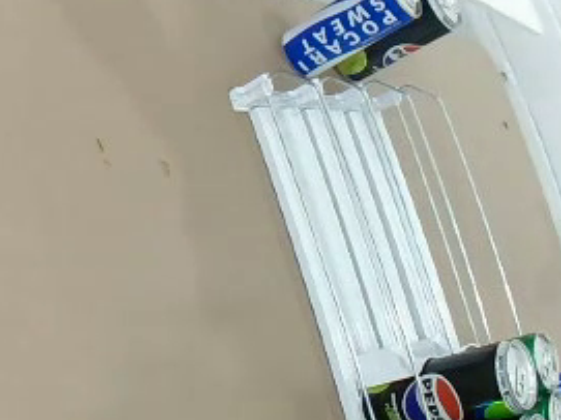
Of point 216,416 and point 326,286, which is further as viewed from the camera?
point 326,286

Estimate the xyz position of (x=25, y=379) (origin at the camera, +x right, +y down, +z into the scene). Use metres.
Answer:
(-0.143, 0.096, 0.398)

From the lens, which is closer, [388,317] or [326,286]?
[326,286]

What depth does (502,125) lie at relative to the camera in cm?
112.1

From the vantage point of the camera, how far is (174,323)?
49.7 centimetres

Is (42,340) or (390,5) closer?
(42,340)

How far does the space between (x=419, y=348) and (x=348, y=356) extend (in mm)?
113

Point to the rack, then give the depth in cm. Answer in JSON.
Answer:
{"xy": [359, 187], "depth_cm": 72.0}

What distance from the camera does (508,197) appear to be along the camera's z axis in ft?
3.403

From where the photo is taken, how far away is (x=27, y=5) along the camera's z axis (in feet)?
1.613

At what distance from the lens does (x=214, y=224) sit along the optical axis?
0.559 metres

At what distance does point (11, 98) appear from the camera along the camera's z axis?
456 mm

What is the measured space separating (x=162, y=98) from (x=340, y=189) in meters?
0.208

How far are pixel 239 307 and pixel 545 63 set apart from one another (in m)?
1.755

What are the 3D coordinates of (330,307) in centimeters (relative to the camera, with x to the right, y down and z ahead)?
(4.2, 8.0, 62.1)

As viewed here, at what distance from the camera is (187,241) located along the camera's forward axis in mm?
531

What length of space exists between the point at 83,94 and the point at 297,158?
21.6 cm

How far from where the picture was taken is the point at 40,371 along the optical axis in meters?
0.407
